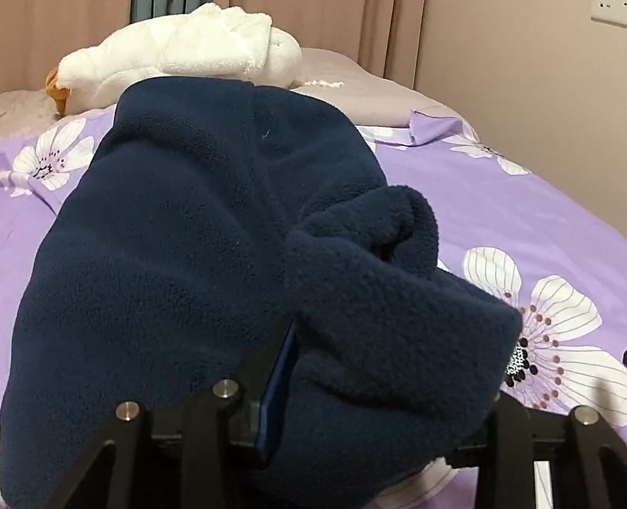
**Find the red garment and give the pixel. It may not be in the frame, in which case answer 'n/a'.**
n/a

**Where in the image do you see the purple flowered bedspread, and how far from the camera (in m)? It may not be in the frame, in which case answer 'n/a'.**
[557, 224], 0.33 m

**what is distance of the point at [475, 449] to the camera
Report lengths in m. Roughly is fine. Digits only.**
0.06

